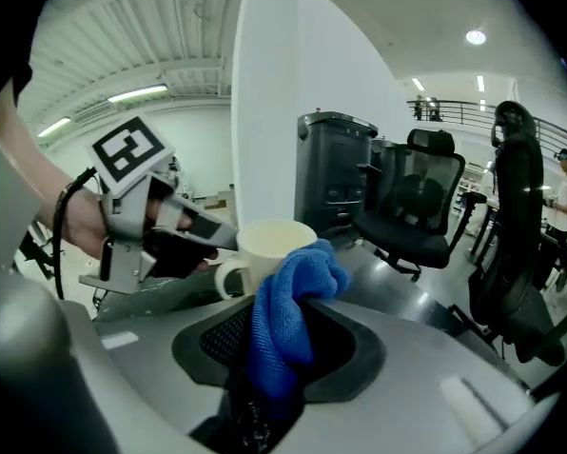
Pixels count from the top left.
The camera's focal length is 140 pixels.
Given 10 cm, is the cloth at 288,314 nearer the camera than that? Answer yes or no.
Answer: Yes.
